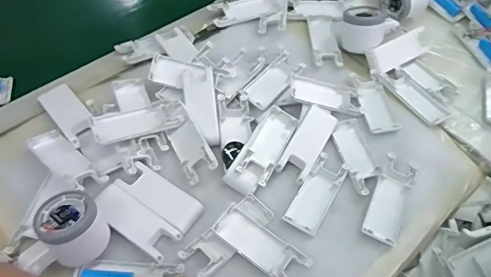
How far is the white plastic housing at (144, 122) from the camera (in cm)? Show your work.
Edges: (94, 137), (183, 115)
Actual size: about 11.1 cm
Apparent size = sqrt((183 - 94)^2 + (137 - 115)^2) = 92 px
Focal length: about 450 px
Distance = focal length * actual size / apparent size = 450 * 11.1 / 92 = 54.3 cm
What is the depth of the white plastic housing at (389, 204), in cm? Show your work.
Edges: (394, 153), (369, 236)
Actual size: about 9.9 cm
Apparent size = sqrt((394 - 369)^2 + (236 - 153)^2) = 87 px
Distance = focal length * actual size / apparent size = 450 * 9.9 / 87 = 51.2 cm
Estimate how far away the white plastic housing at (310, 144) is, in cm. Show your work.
Edges: (316, 105), (278, 172)
Actual size: about 9.5 cm
Apparent size = sqrt((316 - 278)^2 + (172 - 105)^2) = 77 px
Distance = focal length * actual size / apparent size = 450 * 9.5 / 77 = 55.5 cm
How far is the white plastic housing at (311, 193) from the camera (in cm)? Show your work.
Edges: (343, 163), (303, 232)
Actual size: about 9.3 cm
Apparent size = sqrt((343 - 303)^2 + (232 - 163)^2) = 80 px
Distance = focal length * actual size / apparent size = 450 * 9.3 / 80 = 52.3 cm
